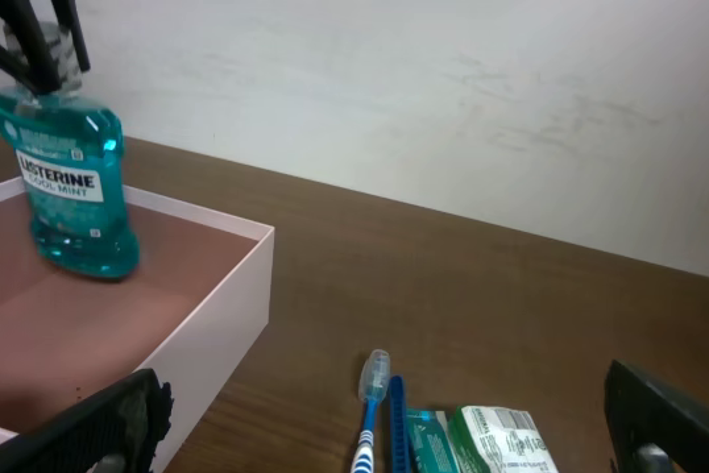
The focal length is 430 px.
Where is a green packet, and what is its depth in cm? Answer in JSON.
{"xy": [426, 420], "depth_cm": 29.4}
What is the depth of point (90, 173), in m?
0.288
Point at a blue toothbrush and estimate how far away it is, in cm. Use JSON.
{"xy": [376, 369], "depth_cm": 31.1}
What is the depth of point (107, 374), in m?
0.289
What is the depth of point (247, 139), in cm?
64.1
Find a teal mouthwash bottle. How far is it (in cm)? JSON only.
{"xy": [62, 132], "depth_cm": 26.6}
